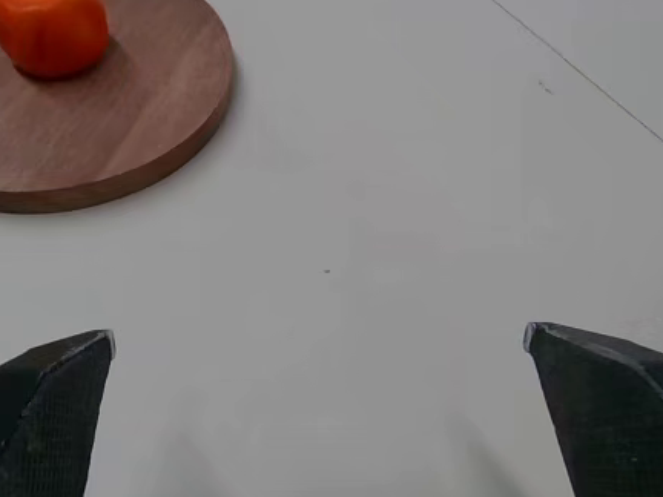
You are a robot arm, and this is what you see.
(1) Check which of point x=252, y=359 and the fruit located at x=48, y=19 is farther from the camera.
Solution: That would be the fruit located at x=48, y=19.
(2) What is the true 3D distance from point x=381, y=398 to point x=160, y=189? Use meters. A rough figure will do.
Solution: Roughly 0.11 meters in a straight line.
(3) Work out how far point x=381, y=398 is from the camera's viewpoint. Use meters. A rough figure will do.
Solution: It's 0.16 meters away.
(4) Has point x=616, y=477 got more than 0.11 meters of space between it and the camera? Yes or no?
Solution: no
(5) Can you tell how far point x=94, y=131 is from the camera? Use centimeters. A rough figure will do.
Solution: It's about 21 centimeters away.
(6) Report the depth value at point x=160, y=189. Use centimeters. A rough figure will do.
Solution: Maybe 21 centimeters.
